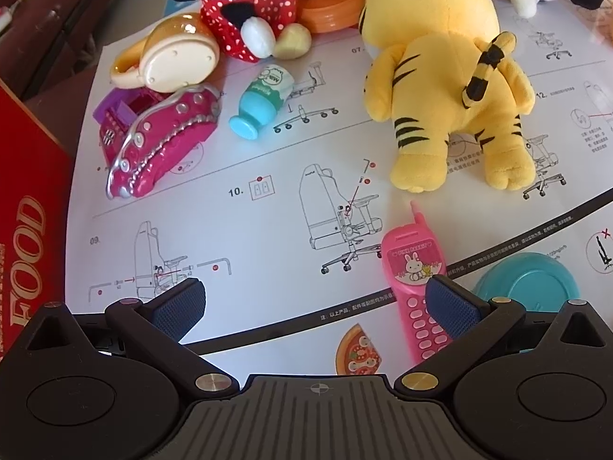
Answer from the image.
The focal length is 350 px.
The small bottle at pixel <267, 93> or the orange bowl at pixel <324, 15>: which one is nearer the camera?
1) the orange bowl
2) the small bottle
2) the small bottle

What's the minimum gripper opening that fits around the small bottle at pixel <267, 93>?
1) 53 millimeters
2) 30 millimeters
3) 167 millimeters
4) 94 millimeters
2) 30 millimeters

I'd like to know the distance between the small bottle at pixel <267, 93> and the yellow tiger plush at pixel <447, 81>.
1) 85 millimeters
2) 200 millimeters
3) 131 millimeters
3) 131 millimeters

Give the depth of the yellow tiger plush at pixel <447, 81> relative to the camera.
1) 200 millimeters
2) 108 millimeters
1) 200 millimeters

